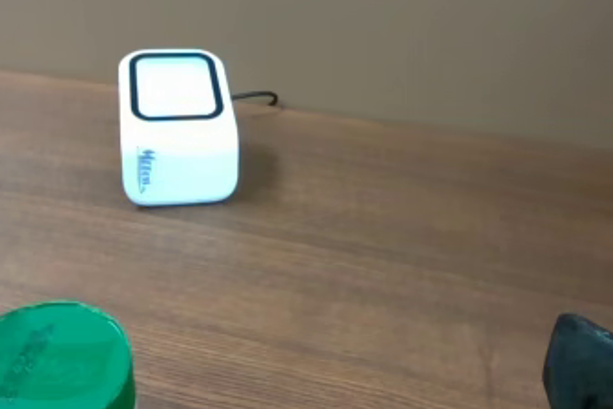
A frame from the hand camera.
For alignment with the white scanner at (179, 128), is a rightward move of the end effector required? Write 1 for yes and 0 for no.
0
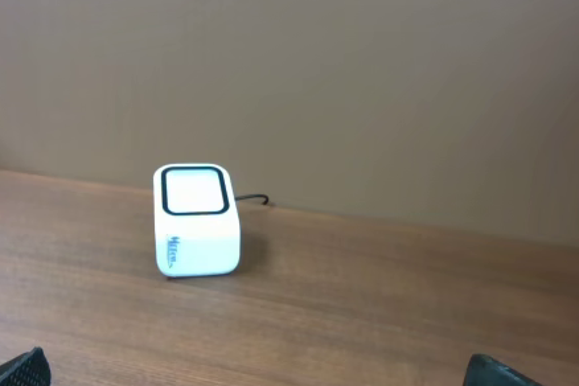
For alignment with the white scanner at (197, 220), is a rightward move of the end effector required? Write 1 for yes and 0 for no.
0
